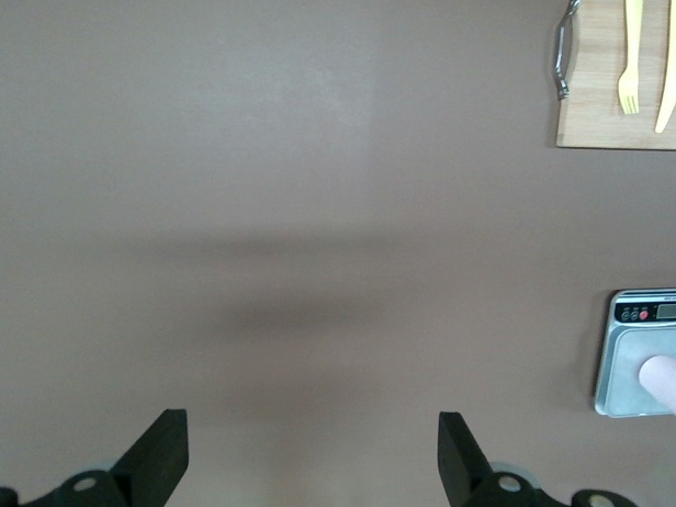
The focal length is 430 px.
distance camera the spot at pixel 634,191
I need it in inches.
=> Roughly 23.2 in from the viewpoint.
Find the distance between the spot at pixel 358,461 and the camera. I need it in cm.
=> About 63.1 cm.
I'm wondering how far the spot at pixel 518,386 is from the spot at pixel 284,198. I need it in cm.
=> ~44.6 cm
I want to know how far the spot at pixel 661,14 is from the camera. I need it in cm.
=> Estimated at 53.6 cm.
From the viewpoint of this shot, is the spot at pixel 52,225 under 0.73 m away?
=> Yes.
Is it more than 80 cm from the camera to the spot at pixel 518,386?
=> No.
